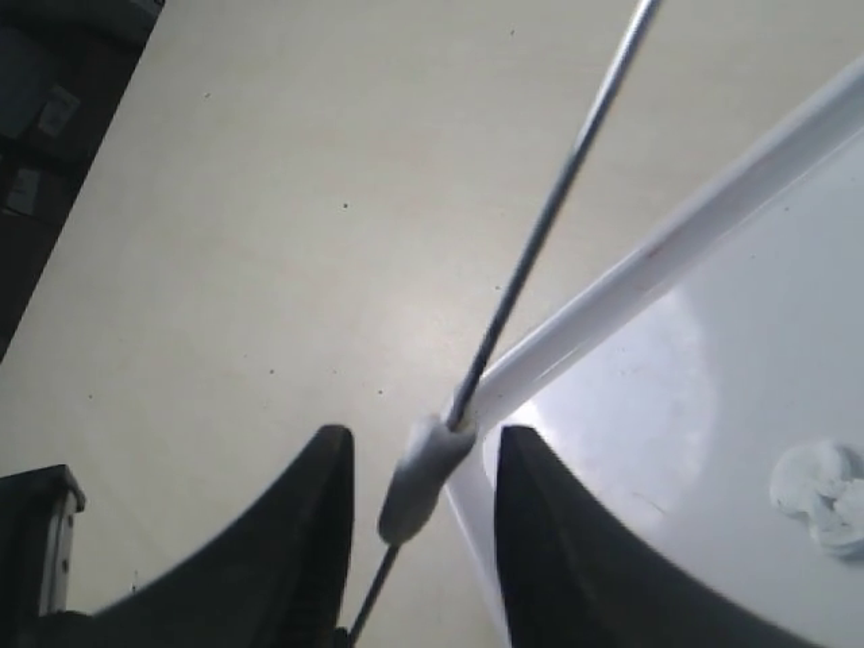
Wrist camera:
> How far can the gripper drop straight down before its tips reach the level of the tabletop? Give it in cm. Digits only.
13.4
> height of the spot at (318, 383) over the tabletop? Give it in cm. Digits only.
0.0
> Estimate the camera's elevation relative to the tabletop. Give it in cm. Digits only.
22.9
